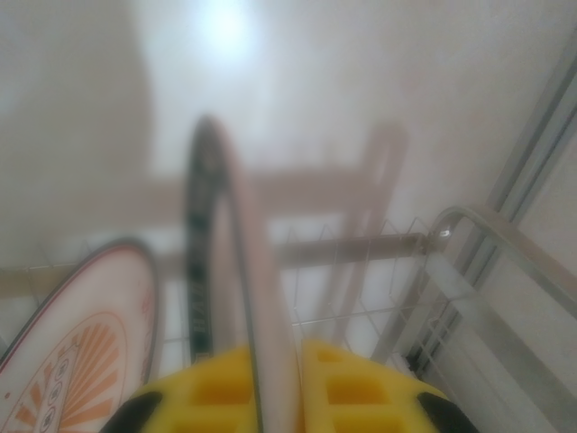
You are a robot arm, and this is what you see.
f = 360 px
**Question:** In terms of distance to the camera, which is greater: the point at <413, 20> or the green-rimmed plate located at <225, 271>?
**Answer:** The point at <413, 20>

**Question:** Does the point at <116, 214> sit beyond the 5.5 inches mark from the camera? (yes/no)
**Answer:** Yes

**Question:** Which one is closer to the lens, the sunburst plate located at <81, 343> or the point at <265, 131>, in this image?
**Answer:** The sunburst plate located at <81, 343>

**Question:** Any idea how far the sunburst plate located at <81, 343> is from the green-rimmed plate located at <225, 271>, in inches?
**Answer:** 3.5 inches

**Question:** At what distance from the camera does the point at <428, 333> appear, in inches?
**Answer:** 24.3 inches

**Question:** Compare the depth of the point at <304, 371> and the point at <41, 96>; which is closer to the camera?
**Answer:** The point at <304, 371>

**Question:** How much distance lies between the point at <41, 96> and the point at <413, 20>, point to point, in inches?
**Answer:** 11.2 inches

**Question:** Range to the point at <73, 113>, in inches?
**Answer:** 9.9 inches

